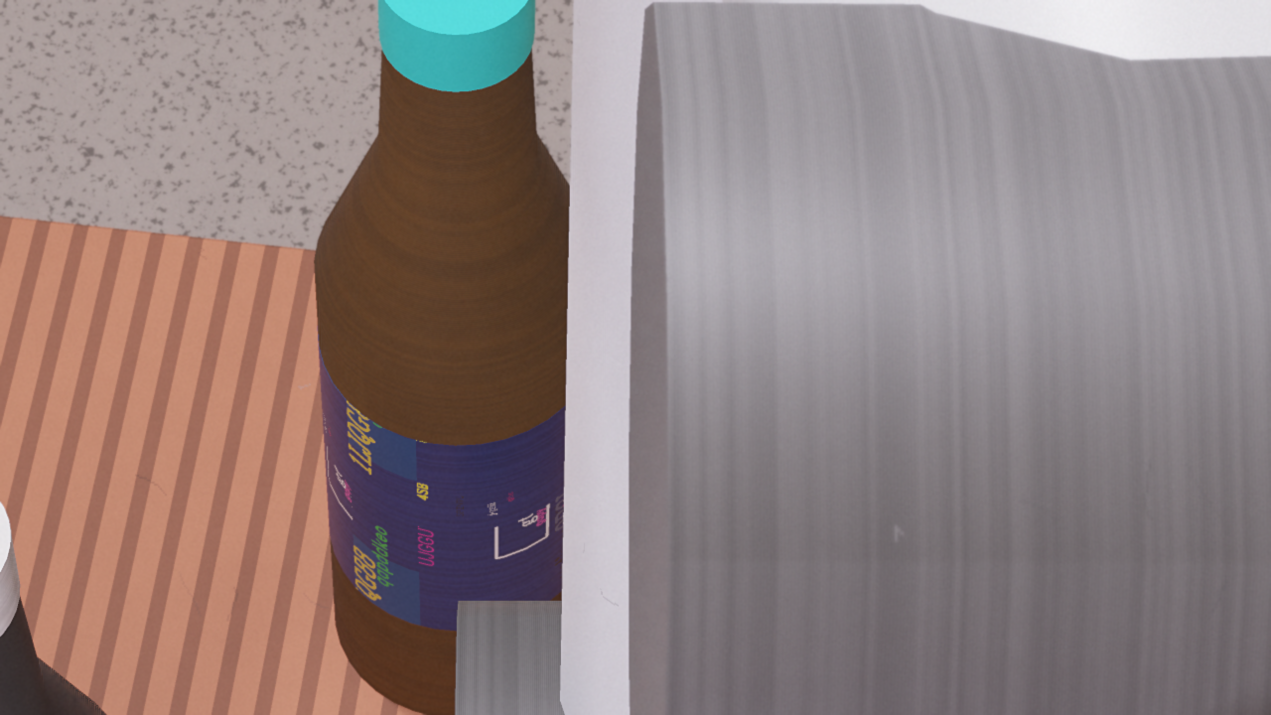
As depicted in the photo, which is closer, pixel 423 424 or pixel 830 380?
pixel 830 380

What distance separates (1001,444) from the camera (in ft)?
1.223

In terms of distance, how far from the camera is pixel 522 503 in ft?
2.780

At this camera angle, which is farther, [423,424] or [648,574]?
[423,424]

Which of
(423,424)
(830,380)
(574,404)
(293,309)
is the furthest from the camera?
(293,309)

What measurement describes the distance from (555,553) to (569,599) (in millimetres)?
248

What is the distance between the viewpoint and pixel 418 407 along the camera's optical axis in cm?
81.3

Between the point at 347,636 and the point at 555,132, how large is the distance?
1.316m

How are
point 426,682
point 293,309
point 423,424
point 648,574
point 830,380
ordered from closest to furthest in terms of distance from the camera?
1. point 830,380
2. point 648,574
3. point 423,424
4. point 426,682
5. point 293,309

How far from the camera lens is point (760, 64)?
396 mm

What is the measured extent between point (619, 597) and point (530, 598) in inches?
11.03

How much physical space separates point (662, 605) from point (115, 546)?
57.4 cm

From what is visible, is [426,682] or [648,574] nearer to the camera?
[648,574]

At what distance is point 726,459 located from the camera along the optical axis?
371 mm

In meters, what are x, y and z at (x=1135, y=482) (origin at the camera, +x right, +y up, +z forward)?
(0.047, -0.012, 0.373)

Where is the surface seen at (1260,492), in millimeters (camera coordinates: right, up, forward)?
(59, -13, 373)

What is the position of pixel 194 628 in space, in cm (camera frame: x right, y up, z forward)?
(-10.4, -6.4, 92.8)

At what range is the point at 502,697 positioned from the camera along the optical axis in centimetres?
64.5

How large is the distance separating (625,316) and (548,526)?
11.67 inches

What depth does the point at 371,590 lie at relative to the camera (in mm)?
883

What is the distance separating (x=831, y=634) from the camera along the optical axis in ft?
1.221

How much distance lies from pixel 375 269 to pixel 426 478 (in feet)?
0.192

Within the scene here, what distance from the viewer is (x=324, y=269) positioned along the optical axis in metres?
0.812
